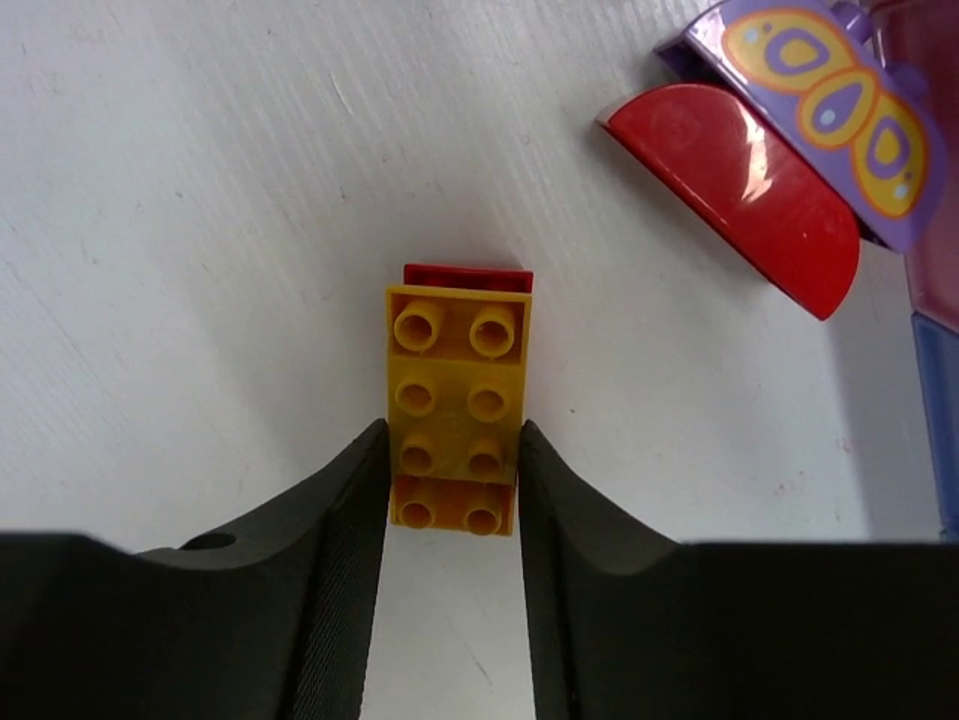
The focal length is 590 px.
How wide must the gripper open to fit around the yellow studded lego seen at [457, 341]? Round it. Reply in plain English. Answer: That'd be about 3cm.
I'd like the real length of the red half-round lego seen at [705, 143], please. Round it. Reply in plain English. Answer: around 6cm
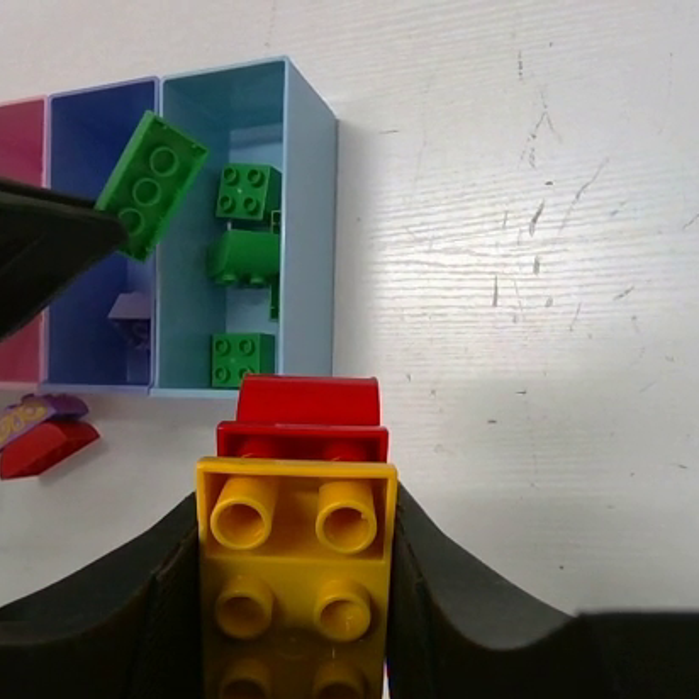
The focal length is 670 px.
I'd like the real length of the green brick seen at [156, 168], please. Round it. Reply in plain English. Answer: around 5cm
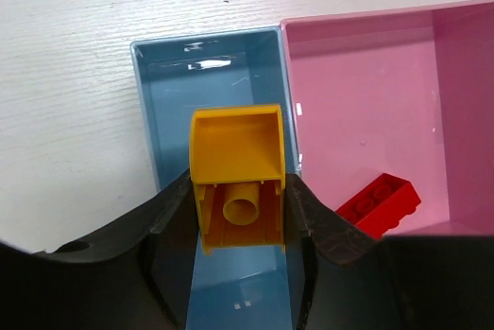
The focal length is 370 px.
I'd like the real length of the yellow-orange lego seen at [236, 144], please. Round it. Reply in plain English. Answer: around 5cm
